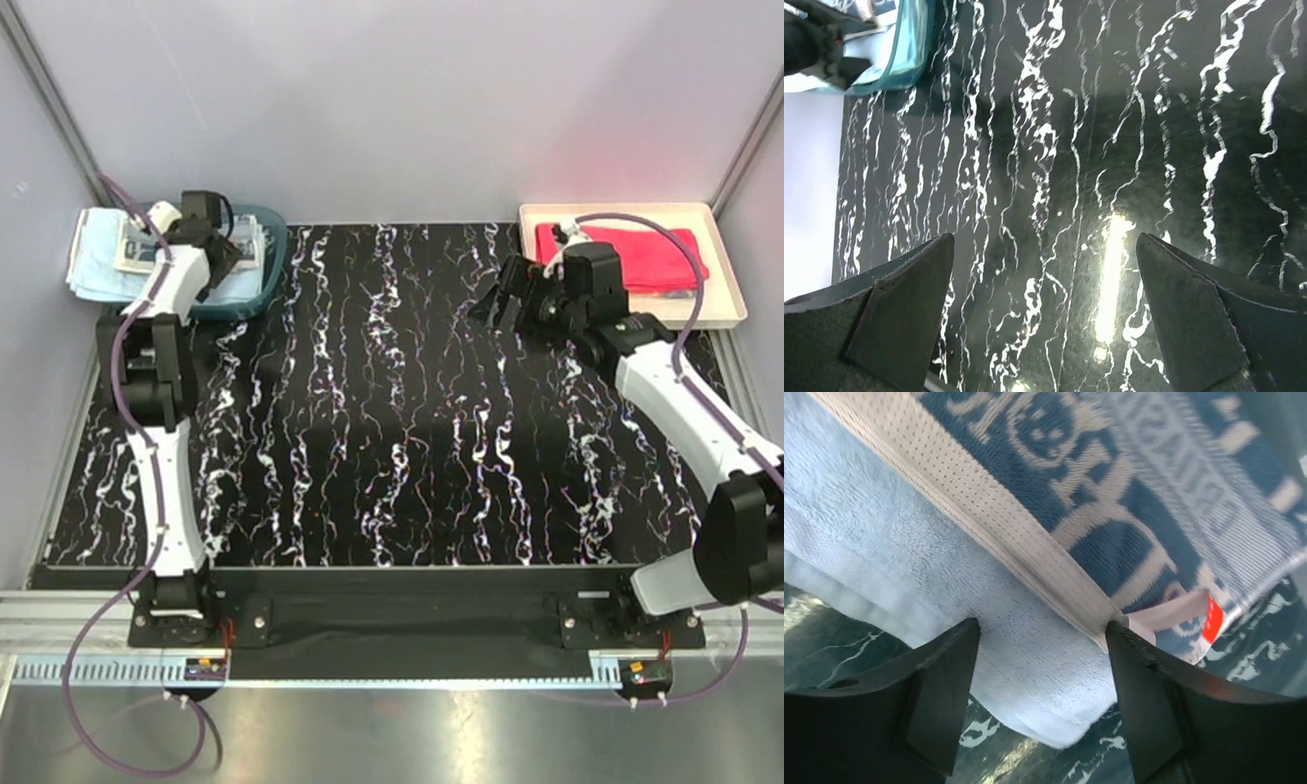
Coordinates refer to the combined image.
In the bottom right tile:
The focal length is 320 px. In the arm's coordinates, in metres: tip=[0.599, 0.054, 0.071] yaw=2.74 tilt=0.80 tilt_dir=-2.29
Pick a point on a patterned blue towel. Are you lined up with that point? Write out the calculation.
Patterned blue towel: pixel (1126, 499)
Where the gripper would land if it went straight down: (1042, 632)
Offset right in the image ≈ 0.031 m
Offset up in the image ≈ 0.060 m
Image right, in the arm's axes = (cos(yaw), sin(yaw)) = (cos(2.74), sin(2.74)) = (-0.920, 0.391)
Image up, in the arm's axes = (-sin(yaw), cos(yaw)) = (-0.391, -0.920)
Move = offset right · image right + offset up · image up = 0.031 · (-0.920, 0.391) + 0.060 · (-0.391, -0.920) = (-0.052, -0.043) m
New position = tip + move = (0.599, 0.054) + (-0.052, -0.043) = (0.547, 0.011) m
Distance to move = √((-0.052)² + (-0.043)²) = 0.067 m
Lined up (within 0.02 m)? 0.067 ≥ 0.02, so no
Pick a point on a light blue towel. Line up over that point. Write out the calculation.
Light blue towel: pixel (906, 555)
Where the gripper would land if it went straight down: (1042, 632)
Offset right in the image ≈ -0.057 m
Offset up in the image ≈ 0.035 m
Image right, in the arm's axes = (cos(yaw), sin(yaw)) = (cos(2.74), sin(2.74)) = (-0.920, 0.391)
Image up, in the arm's axes = (-sin(yaw), cos(yaw)) = (-0.391, -0.920)
Move = offset right · image right + offset up · image up = -0.057 · (-0.920, 0.391) + 0.035 · (-0.391, -0.920) = (0.039, -0.054) m
New position = tip + move = (0.599, 0.054) + (0.039, -0.054) = (0.638, 0.000) m
Distance to move = √(0.039² + (-0.054)²) = 0.067 m
Lined up to begin with (within 0.02 m)? 0.067 ≥ 0.02, so no
